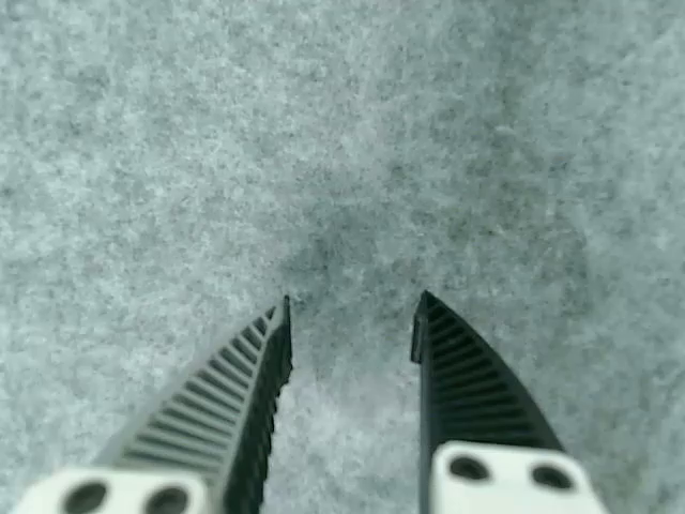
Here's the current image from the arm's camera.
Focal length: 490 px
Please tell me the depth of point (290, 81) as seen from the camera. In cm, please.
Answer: 12.6 centimeters
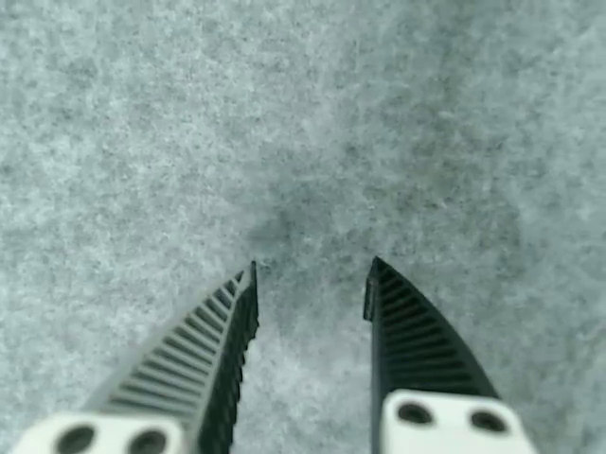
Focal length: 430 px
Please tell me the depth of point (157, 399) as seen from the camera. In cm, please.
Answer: 8.2 centimeters
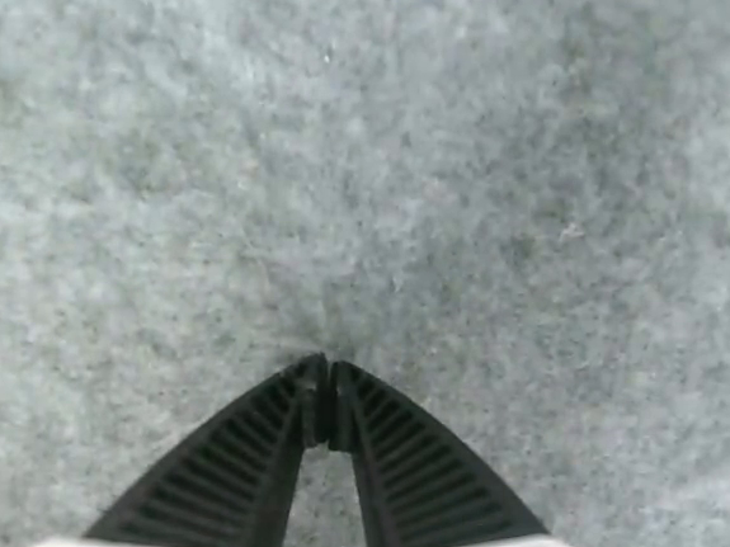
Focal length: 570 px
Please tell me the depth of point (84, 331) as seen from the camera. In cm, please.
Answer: 11.4 centimeters
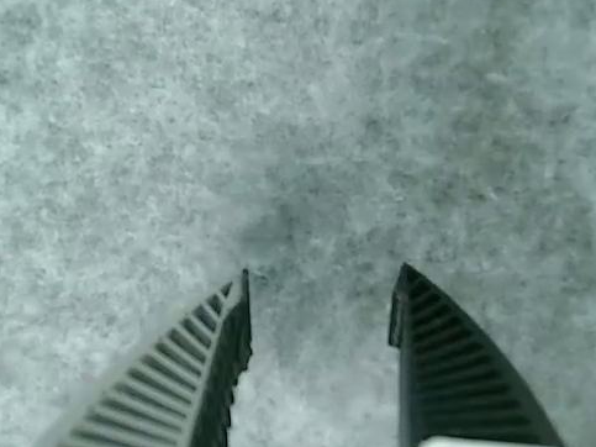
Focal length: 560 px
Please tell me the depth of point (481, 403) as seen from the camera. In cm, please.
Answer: 8.9 centimeters
